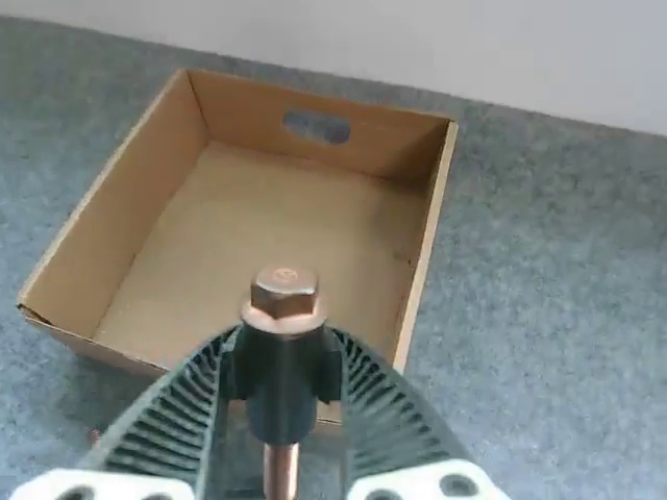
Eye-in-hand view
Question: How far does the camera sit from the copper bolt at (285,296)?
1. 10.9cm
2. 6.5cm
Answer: 1.

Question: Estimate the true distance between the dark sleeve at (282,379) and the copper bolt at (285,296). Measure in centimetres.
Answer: 2.2cm

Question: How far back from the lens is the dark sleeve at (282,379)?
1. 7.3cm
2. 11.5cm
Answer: 2.

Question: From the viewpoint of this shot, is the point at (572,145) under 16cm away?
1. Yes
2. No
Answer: 2.

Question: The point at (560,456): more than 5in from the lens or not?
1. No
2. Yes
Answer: 2.

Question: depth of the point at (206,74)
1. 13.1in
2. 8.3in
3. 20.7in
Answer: 1.

